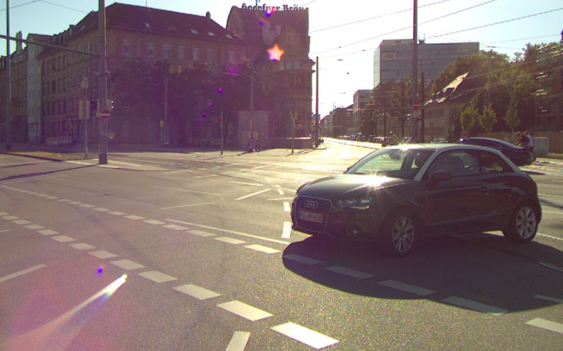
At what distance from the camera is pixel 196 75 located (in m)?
65.6

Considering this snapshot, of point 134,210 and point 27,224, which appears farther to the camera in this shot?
point 134,210

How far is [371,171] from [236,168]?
52.2 feet

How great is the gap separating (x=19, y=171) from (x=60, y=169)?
164 centimetres

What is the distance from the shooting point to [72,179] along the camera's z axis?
16.8 meters

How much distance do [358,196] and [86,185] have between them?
1036 centimetres

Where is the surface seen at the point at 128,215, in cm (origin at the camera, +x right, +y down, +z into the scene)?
(-281, 72, 950)

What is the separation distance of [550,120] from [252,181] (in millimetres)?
64138

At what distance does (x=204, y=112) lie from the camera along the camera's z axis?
78419mm

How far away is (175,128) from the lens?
74950 millimetres

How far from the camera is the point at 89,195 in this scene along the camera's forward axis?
40.7 feet

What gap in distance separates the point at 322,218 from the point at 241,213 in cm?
291

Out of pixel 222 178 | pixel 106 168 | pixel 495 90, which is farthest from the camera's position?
pixel 495 90

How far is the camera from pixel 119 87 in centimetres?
6400

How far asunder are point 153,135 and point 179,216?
65.3 meters

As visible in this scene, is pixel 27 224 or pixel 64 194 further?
pixel 64 194

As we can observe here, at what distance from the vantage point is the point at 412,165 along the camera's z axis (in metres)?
7.66

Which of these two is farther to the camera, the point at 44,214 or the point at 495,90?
the point at 495,90

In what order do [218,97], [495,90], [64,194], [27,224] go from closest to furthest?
[27,224]
[64,194]
[218,97]
[495,90]

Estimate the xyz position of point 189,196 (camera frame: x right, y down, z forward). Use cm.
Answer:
(-219, 49, 1248)

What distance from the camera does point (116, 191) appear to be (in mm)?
13471

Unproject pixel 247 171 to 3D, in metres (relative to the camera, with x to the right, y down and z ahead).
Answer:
(-1.34, -0.14, 20.86)

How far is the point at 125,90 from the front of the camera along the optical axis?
6908 centimetres
